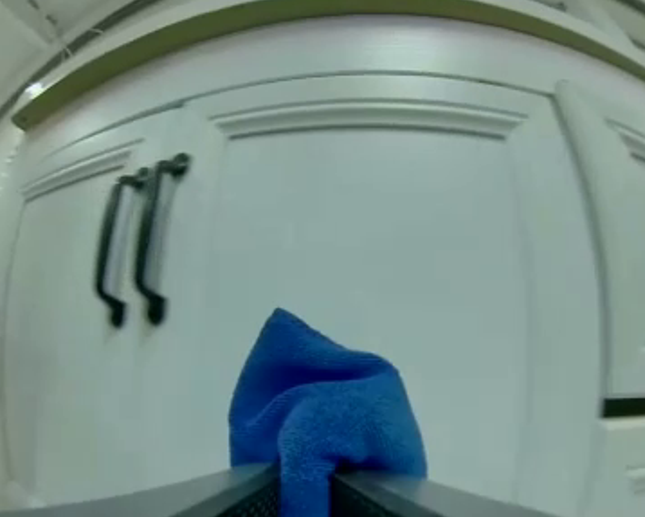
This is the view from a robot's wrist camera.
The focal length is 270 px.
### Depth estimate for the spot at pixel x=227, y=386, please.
14.0 centimetres

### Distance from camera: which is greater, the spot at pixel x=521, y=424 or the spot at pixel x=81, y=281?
The spot at pixel x=81, y=281

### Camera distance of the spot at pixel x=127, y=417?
14.3 centimetres

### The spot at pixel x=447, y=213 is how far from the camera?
15.8 centimetres

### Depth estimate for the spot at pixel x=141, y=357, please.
15.4 centimetres

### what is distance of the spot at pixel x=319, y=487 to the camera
7.5 centimetres

